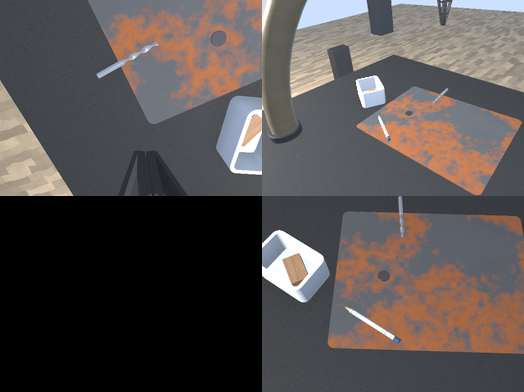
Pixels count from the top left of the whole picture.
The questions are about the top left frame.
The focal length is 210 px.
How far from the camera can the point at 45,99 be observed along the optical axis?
13.46 inches

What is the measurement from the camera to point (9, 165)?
113.5 centimetres

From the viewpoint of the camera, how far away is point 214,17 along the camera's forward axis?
30.3 cm

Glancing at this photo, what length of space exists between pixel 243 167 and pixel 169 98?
0.166m

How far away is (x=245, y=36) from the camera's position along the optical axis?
0.315 m

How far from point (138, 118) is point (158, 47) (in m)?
0.120

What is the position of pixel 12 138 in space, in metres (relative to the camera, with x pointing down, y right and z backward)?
(0.202, -0.589, -1.076)

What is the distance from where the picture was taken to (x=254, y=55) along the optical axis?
326 mm

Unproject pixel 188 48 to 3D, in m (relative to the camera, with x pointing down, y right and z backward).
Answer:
(-0.074, 0.086, -0.318)

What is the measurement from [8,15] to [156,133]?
11.29 inches

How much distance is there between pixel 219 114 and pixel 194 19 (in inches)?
6.51

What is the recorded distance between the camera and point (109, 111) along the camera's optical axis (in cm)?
35.4

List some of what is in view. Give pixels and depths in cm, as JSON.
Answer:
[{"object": "coin", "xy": [218, 38], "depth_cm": 31.2}, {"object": "bin", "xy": [259, 146], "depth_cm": 38.0}, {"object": "block", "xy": [254, 128], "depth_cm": 35.4}]

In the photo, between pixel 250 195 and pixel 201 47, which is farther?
pixel 250 195

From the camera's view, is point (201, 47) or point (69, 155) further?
point (69, 155)

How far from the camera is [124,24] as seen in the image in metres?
0.302

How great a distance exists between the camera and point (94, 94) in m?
0.341
